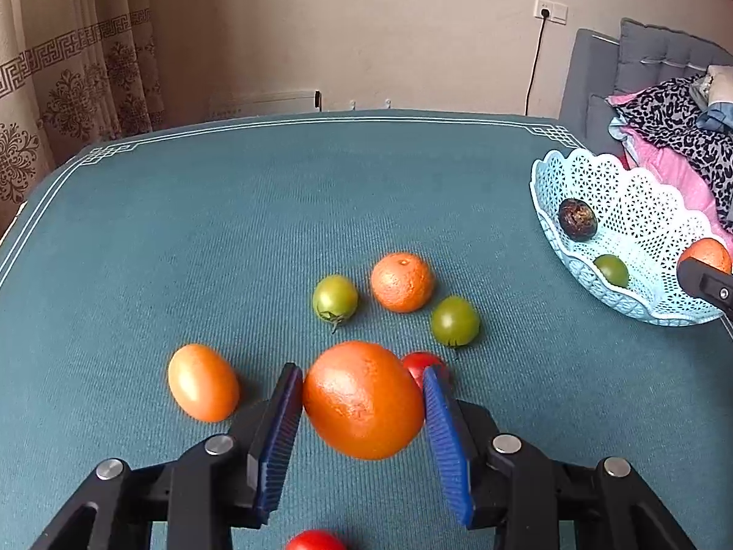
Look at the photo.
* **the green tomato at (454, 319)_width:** 0.029 m
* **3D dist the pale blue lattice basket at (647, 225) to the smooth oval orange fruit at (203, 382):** 0.417 m
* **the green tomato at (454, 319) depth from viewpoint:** 0.217 m
